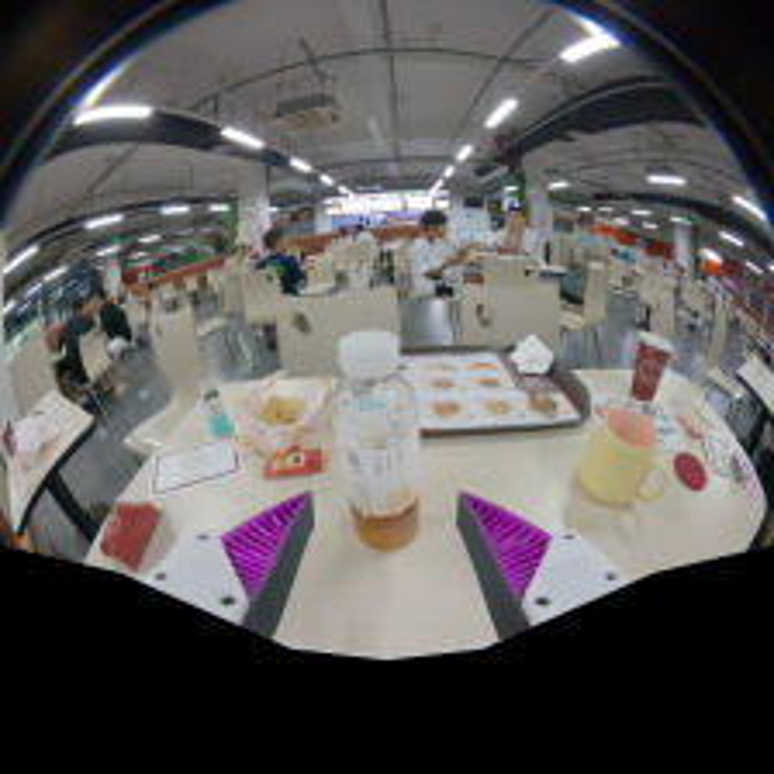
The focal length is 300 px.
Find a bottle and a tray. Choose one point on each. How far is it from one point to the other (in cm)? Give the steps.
Bottle: at (374, 409), depth ≈ 20.0 cm
Tray: at (564, 381), depth ≈ 49.2 cm
Difference in the image plane ≈ 33.8 cm
Depth difference = 49.2 − 20.0 = 29.2 cm
Total distance = √(difference in the image plane² + depth difference²) = √(33.8² + 29.2²) = 44.7 cm
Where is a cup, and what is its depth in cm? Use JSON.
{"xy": [620, 457], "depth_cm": 24.4}
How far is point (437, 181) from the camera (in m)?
6.524
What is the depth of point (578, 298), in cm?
218.7
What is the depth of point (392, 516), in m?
0.243
